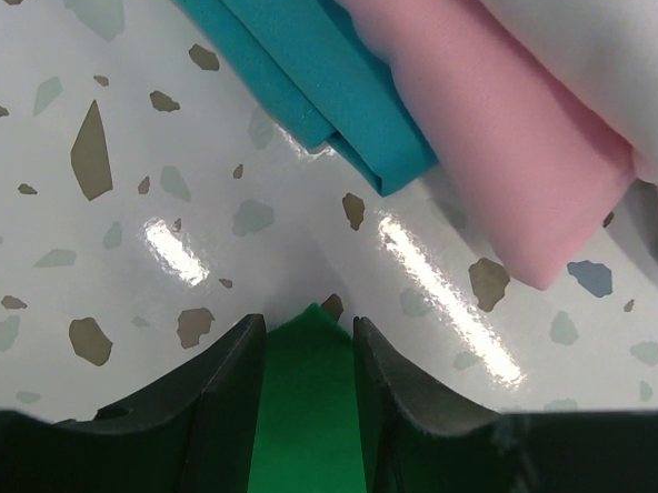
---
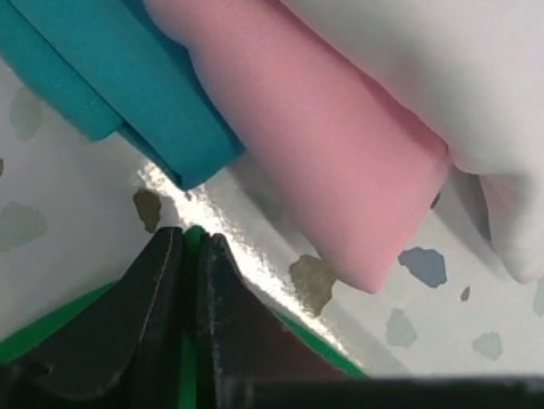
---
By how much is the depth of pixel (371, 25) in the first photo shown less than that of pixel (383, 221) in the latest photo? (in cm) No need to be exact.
5

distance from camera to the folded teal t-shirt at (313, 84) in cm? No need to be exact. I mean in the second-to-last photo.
12

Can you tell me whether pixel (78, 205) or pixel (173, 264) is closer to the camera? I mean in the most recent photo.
pixel (173, 264)

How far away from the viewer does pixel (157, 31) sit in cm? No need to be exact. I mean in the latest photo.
15

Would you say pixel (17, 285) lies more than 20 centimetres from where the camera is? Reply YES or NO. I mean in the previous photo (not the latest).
NO

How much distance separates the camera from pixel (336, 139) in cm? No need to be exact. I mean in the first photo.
15

